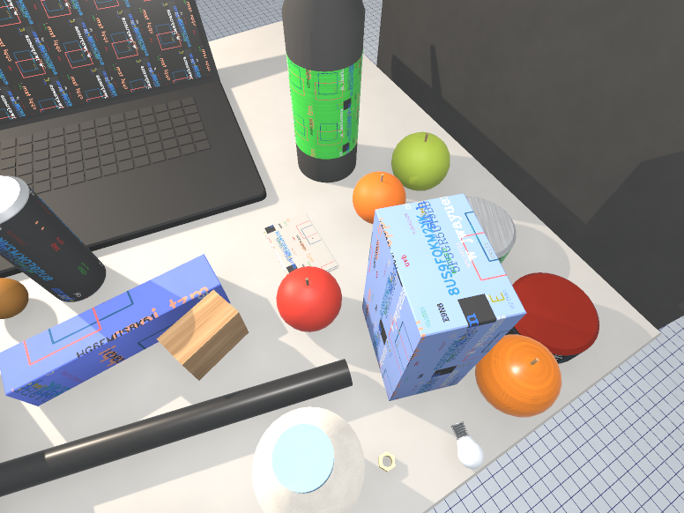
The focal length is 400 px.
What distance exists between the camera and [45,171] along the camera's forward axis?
48.7 centimetres

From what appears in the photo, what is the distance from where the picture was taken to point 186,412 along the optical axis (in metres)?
0.329

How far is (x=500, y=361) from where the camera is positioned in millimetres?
323

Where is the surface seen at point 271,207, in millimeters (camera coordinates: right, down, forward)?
(-84, -58, 478)

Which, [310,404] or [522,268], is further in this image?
[522,268]

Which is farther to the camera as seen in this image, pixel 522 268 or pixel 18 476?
pixel 522 268

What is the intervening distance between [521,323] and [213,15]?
8.678 feet

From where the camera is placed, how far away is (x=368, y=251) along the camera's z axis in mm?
446

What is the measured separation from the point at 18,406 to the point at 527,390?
1.428 feet

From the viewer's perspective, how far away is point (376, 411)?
0.355 m

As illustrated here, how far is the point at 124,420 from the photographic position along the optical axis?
1.144 ft

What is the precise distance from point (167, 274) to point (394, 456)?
261 mm

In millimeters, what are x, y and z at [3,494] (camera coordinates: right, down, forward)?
(-258, 182, 304)

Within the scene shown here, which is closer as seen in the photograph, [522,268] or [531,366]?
[531,366]

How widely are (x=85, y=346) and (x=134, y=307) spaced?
0.048m

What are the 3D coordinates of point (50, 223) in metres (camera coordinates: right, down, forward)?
(-0.247, -0.028, 0.339)

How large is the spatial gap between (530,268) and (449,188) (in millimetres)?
136

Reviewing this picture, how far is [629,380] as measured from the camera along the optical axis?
1.241m

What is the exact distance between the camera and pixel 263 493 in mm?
218

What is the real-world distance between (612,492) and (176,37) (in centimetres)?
144.7

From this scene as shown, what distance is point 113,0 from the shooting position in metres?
0.516
